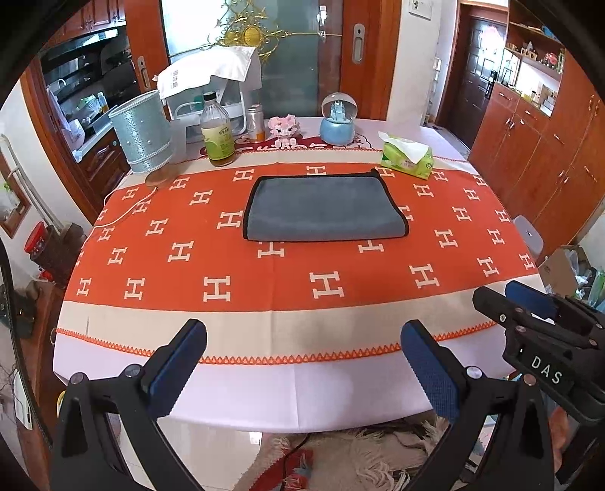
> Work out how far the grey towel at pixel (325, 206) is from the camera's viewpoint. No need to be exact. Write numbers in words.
Four hundred forty millimetres
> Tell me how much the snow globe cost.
Can't tell from the photo.
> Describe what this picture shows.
A table in a home is covered with an orange and cream cloth with a repeated H-like pattern, with a dark-edged grey cloth in the middle, assorted items along the back, and black gripper parts in the foreground.
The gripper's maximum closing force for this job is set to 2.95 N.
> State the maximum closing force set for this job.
2.95 N
